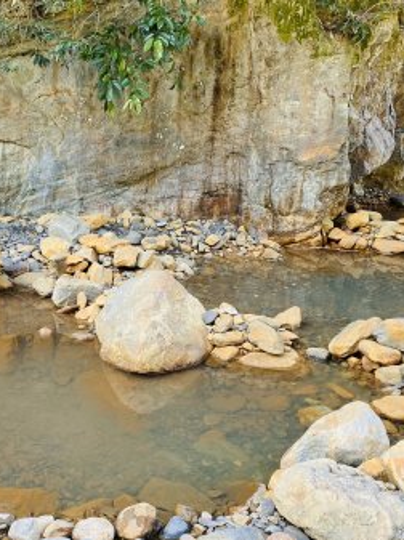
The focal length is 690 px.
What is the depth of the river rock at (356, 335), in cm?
434.0
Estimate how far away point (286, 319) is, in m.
4.81
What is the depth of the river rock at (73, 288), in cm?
509.2
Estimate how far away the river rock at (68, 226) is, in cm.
618.4
